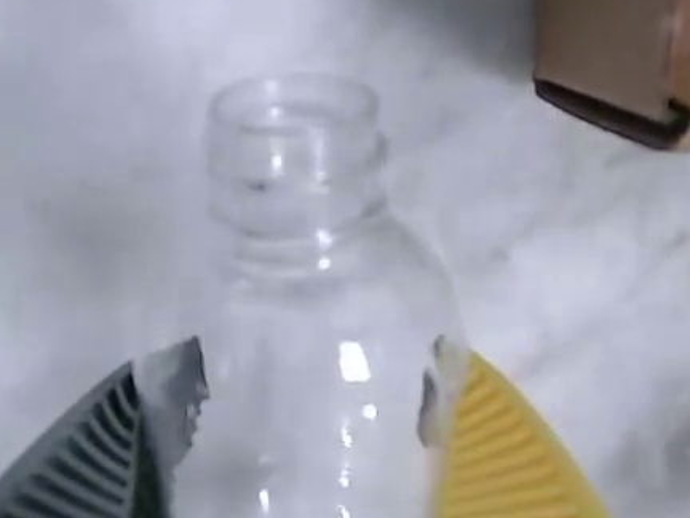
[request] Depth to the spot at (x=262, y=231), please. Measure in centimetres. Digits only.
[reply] 13.8
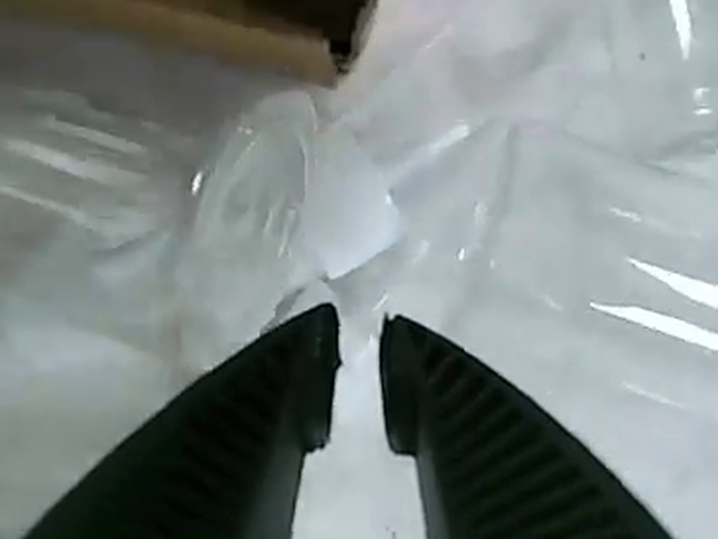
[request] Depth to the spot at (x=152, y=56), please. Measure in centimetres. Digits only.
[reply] 16.8
